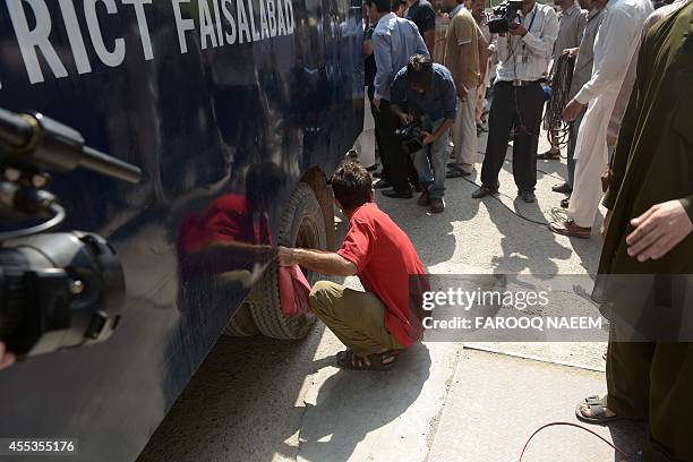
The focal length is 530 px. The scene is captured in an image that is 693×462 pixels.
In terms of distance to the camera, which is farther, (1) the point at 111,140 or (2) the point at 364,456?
(2) the point at 364,456

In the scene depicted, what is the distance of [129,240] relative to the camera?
1.26 m

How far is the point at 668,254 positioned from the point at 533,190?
3377 millimetres

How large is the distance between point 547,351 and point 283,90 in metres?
1.89

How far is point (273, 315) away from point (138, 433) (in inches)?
47.7

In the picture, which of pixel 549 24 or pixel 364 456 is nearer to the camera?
pixel 364 456

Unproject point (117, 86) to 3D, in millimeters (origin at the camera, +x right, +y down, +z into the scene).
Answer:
(-521, -328, 1203)

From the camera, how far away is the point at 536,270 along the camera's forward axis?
3.70 metres

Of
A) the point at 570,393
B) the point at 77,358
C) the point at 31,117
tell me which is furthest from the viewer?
the point at 570,393

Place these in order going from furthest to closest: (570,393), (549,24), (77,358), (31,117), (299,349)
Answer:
(549,24) → (299,349) → (570,393) → (77,358) → (31,117)

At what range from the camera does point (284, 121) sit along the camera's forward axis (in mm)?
2336

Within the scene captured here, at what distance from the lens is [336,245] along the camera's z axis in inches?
169

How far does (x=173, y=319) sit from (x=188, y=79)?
685 millimetres

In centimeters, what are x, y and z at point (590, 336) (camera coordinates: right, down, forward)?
(135, 59, 293)

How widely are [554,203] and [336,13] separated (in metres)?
2.75

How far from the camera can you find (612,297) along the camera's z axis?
2080mm

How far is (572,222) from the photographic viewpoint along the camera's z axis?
4203 mm

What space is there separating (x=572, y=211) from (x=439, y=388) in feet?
7.39

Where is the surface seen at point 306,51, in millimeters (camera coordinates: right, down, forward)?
(-205, -913, 2695)

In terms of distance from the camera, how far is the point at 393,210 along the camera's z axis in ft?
16.2

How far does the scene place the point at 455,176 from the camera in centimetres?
582

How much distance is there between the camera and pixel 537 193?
5.19 metres

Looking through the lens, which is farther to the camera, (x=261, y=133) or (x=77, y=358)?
(x=261, y=133)
